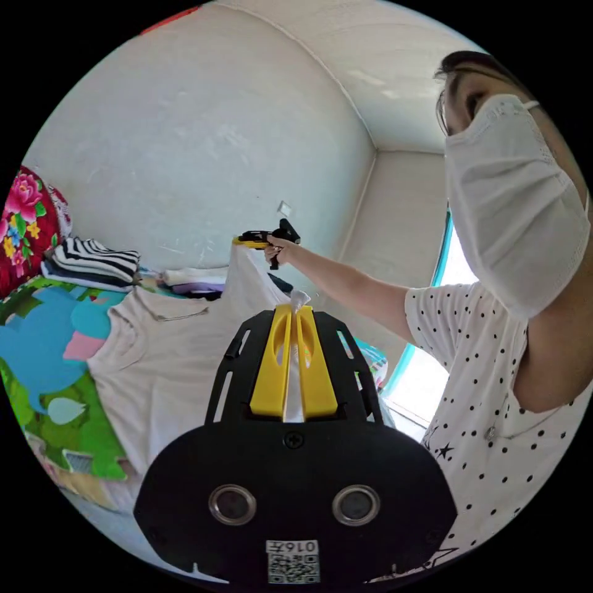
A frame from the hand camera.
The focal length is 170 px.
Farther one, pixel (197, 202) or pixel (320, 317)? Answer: pixel (197, 202)
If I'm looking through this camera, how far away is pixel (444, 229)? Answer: 54.2 inches
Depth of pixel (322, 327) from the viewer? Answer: 3.9 inches
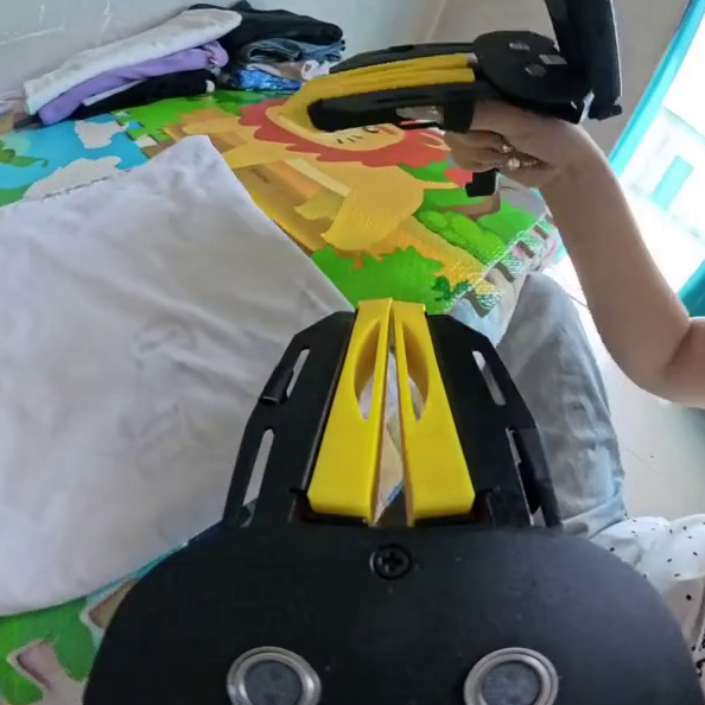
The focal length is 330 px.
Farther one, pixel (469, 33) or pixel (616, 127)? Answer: pixel (469, 33)
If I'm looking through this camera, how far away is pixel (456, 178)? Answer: 18.9 inches
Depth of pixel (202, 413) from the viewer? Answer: 7.4 inches
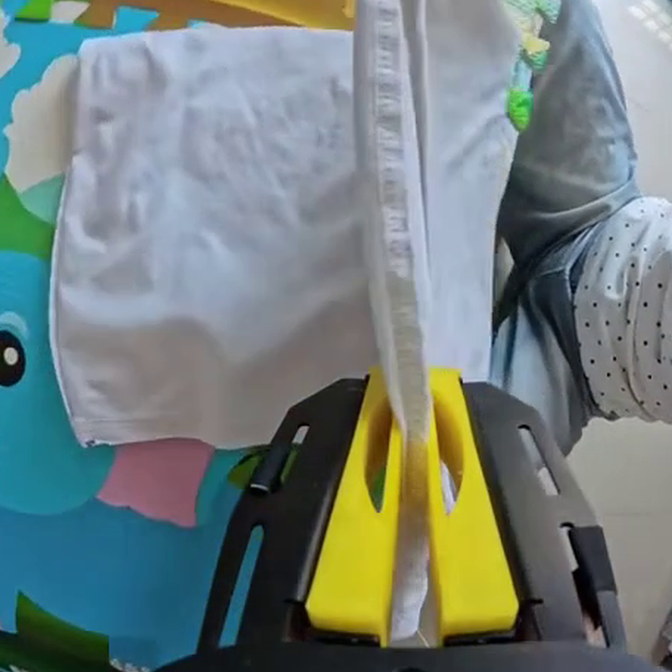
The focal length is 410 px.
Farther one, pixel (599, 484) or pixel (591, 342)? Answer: pixel (599, 484)
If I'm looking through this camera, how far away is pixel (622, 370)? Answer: 20.0 inches
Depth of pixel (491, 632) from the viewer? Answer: 2.1 inches
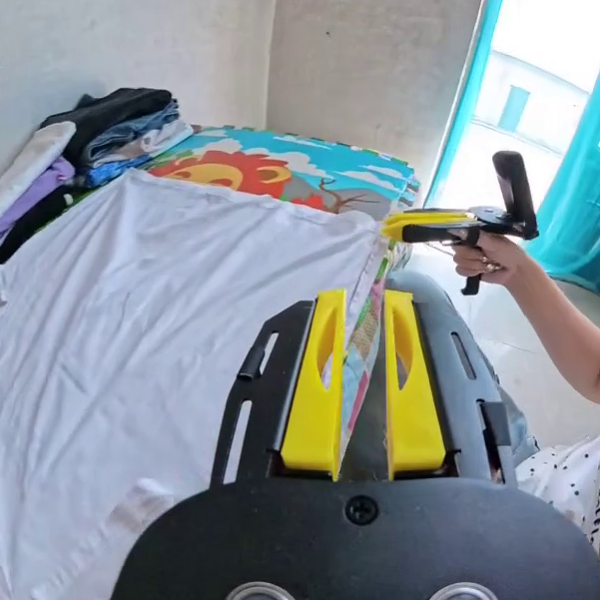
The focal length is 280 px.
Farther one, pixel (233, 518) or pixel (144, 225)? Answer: pixel (144, 225)
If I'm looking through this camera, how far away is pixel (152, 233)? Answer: 17.7 inches
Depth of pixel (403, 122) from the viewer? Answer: 50.2 inches
